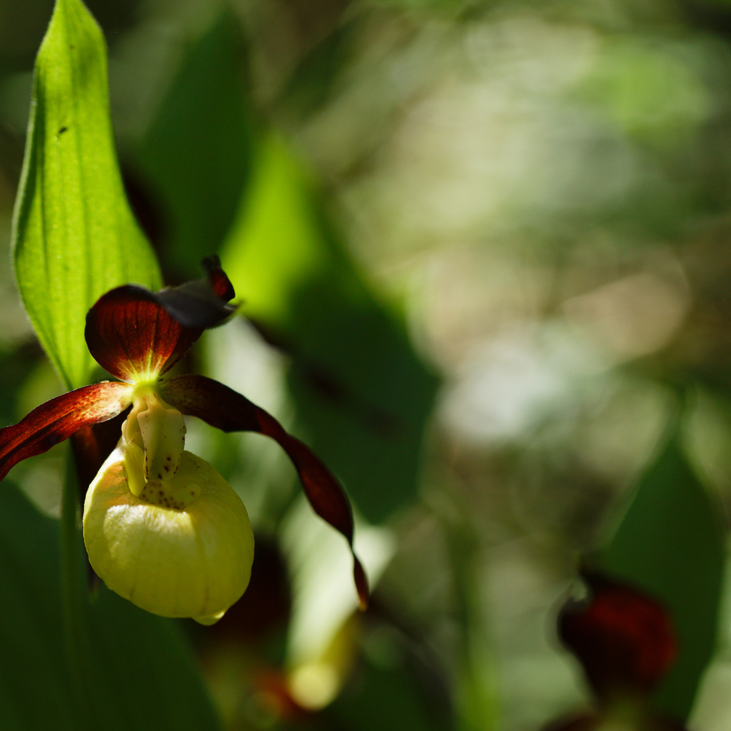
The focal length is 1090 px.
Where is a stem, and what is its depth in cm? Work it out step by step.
Pixel: (73, 585)
Edges: (69, 449), (80, 717)
Span in pixels = √((80 − 69)² + (717 − 449)²) = 268 px
True span ≈ 3.9 cm
Depth = focal length × true span ÷ span in pixels = 1090 × 3.9 ÷ 268 = 15.9 cm
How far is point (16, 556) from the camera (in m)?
0.194
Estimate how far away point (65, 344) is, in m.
0.159
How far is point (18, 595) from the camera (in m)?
0.191
